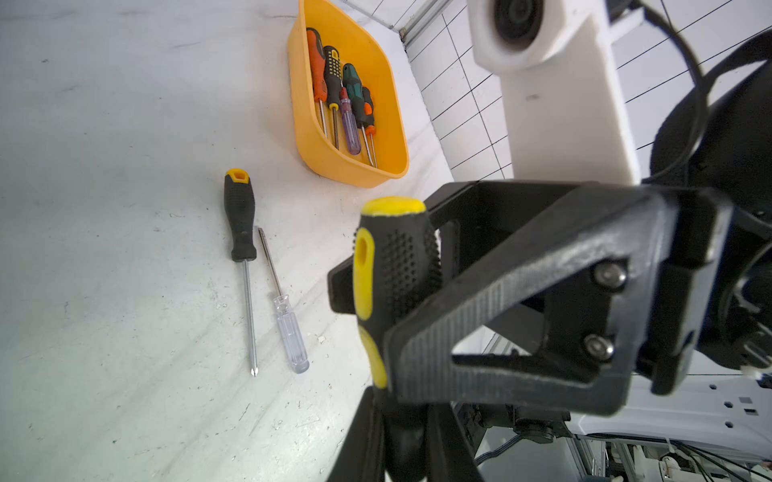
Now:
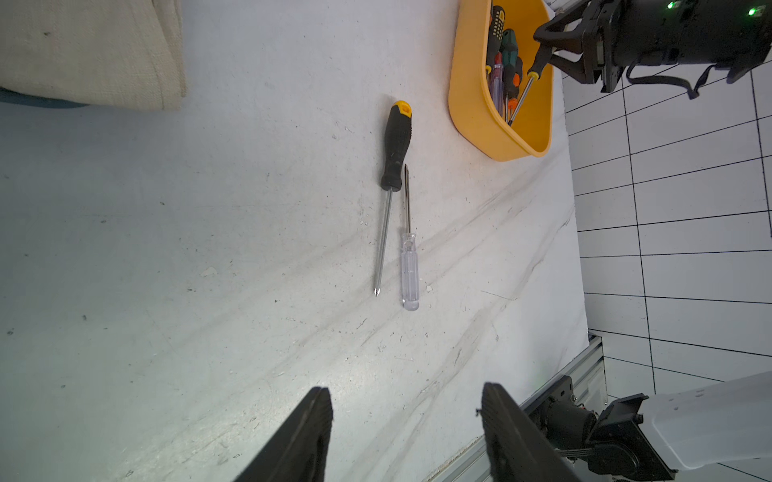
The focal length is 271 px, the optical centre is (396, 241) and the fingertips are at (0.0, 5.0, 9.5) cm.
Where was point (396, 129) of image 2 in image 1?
[232, 200]
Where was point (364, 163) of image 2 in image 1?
[207, 243]
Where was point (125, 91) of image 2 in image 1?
out of view
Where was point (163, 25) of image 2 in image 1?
out of view
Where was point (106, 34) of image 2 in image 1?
out of view
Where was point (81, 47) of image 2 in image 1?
out of view
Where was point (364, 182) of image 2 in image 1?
[211, 263]
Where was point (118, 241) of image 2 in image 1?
out of view
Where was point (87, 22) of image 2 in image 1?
out of view
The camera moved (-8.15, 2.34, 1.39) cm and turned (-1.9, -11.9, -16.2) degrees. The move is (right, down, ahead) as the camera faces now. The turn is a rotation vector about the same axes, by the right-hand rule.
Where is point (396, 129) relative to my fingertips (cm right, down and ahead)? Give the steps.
Same point in image 1: (232, 200)
Lens distortion: small
With the camera's turn undone = (232, 200) rotated by (1.9, 11.9, 16.2) degrees = (317, 162)
Disparity in x = 317 − 396 = -79 px
Pixels from centre = 317 − 396 = -79 px
Depth = (focal length × move right − pixels from centre × move ahead) / disparity = (271 × (-8.15) − (-79) × 1.39) / (-79) = (-2208.65 − (-109.81)) / (-79) = -2098.84 / (-79) = 26.6 cm
Right of the camera ≈ 0.0 cm
Down from the camera ≈ -10.3 cm
Offset = (right, down, depth) − fingertips = (0.0, -10.3, 26.6) − (0.0, 5.0, 9.5) = (0.0, -15.3, 17.1) cm
Between the fingers? no
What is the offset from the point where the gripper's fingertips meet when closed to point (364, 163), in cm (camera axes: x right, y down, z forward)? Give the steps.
Same point in image 1: (207, 243)
Lens distortion: small
With the camera's turn undone = (207, 243) rotated by (1.9, 11.9, 16.2) degrees = (287, 194)
Disparity in x = 287 − 364 = -77 px
Pixels from centre = 287 − 396 = -109 px
Depth = (focal length × move right − pixels from centre × move ahead) / disparity = (271 × (-8.15) − (-109) × 1.39) / (-77) = (-2208.65 − (-151.51)) / (-77) = -2057.14 / (-77) = 26.7 cm
Right of the camera ≈ -3.2 cm
Down from the camera ≈ -7.2 cm
Offset = (right, down, depth) − fingertips = (-3.2, -7.2, 26.7) − (0.0, 5.0, 9.5) = (-3.2, -12.2, 17.2) cm
Between the fingers? no
